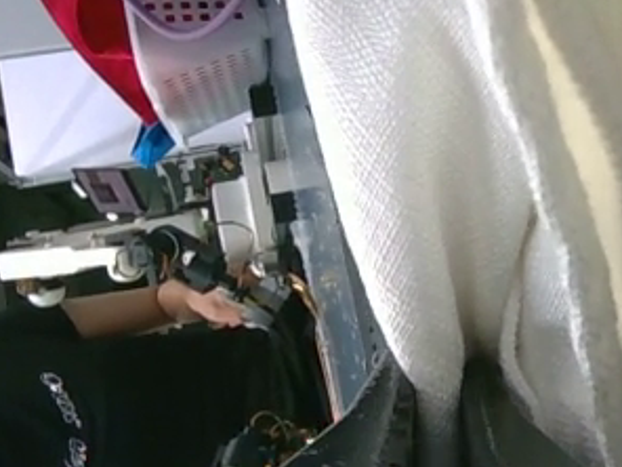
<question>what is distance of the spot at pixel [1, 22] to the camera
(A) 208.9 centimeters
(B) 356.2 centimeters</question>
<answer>A</answer>
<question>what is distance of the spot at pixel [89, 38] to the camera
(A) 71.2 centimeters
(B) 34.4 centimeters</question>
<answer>A</answer>
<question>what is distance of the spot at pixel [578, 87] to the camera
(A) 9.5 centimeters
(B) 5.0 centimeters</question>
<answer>A</answer>
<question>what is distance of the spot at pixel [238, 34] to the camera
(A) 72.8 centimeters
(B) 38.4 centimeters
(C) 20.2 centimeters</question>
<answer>A</answer>
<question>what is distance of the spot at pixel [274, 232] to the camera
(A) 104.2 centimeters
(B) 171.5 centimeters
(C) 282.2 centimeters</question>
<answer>A</answer>
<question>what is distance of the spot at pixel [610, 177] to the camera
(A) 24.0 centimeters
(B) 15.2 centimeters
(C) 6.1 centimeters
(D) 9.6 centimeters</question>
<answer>D</answer>
